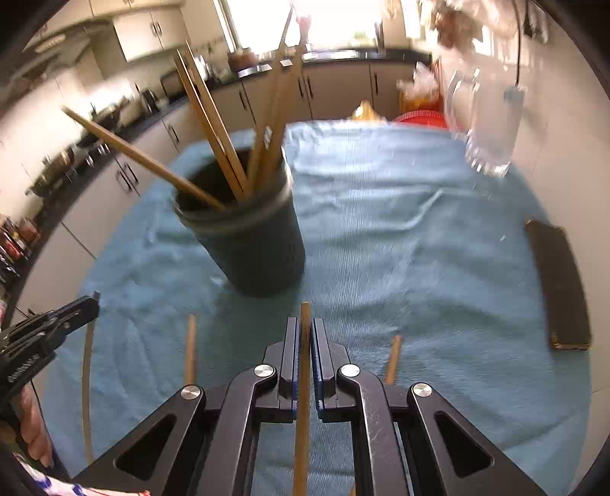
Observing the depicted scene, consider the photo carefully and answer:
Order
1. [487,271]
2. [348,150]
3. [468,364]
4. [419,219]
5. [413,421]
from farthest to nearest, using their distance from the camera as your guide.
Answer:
[348,150]
[419,219]
[487,271]
[468,364]
[413,421]

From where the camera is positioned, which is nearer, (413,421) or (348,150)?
(413,421)

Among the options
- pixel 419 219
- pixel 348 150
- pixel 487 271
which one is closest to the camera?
pixel 487 271

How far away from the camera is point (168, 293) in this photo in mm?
224

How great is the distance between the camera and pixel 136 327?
20.5cm

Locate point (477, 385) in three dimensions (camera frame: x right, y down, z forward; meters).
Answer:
(0.131, 0.091, 0.119)

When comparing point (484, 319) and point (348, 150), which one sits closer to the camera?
point (484, 319)

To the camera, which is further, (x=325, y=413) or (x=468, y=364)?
(x=468, y=364)

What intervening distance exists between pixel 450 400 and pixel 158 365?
0.25m

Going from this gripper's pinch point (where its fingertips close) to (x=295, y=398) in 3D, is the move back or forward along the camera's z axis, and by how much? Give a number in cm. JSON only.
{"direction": "back", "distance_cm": 5.9}

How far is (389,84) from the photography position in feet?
2.97

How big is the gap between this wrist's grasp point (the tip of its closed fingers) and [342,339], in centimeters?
5.2

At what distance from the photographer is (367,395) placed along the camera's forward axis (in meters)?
0.07

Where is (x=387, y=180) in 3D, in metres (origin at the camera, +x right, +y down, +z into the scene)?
(0.108, -0.104, 0.265)

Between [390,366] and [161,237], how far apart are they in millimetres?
314

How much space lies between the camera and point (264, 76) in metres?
1.00

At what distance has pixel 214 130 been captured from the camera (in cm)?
14.6

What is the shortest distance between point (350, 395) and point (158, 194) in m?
0.45

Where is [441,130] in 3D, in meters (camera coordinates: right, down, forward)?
(0.273, -0.259, 0.339)

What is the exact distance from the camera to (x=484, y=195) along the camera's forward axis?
0.22 meters

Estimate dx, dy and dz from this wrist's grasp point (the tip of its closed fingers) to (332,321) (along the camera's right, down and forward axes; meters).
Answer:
(0.023, 0.008, 0.048)

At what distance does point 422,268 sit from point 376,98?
1.25 meters

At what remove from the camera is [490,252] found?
179 mm

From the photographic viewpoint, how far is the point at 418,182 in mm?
254

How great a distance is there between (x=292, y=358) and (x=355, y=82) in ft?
4.46

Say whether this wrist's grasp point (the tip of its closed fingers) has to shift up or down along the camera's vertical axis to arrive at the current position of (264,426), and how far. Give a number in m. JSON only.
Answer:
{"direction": "down", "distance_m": 0.080}

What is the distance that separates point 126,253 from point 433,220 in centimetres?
41.3
